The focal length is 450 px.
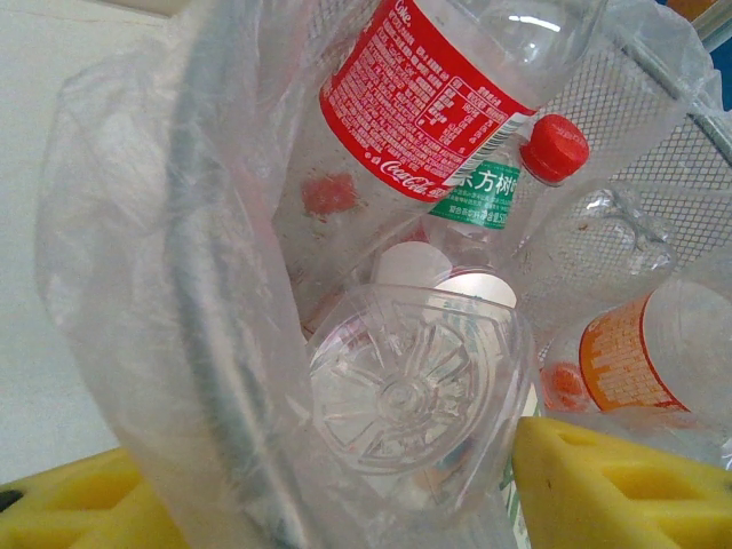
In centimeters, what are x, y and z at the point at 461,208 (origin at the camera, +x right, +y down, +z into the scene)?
(4.2, -2.9, 19.8)

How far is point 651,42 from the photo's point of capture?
0.194m

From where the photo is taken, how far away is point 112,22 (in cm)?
41.5

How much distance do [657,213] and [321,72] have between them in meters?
0.170

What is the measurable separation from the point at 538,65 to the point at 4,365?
0.335 m

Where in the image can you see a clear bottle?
(406, 395)

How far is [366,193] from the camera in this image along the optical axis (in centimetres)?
17.6

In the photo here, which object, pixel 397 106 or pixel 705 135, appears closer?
pixel 397 106

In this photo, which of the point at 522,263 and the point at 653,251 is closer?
the point at 653,251

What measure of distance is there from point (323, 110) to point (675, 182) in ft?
0.548

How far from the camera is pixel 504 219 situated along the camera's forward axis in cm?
20.8

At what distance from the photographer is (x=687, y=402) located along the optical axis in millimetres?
172

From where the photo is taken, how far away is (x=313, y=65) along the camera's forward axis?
0.524 feet

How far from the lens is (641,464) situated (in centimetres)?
7.0

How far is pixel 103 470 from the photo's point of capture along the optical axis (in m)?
0.071

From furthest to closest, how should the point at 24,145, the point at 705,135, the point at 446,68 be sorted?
the point at 24,145, the point at 705,135, the point at 446,68

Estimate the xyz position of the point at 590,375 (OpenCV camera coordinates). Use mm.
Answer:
(101, 46, 201)

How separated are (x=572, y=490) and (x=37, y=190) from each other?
38.8 centimetres
